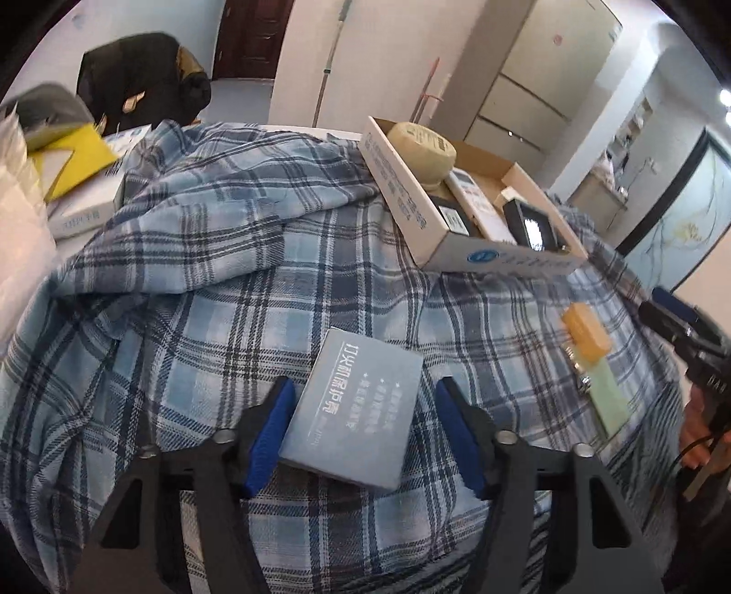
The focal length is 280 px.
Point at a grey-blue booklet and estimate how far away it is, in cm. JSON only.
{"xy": [354, 413], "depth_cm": 10.3}
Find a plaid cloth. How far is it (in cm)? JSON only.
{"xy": [205, 283], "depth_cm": 12.9}
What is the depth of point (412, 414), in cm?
10.6
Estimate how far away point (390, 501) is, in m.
0.10
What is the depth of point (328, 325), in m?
0.15
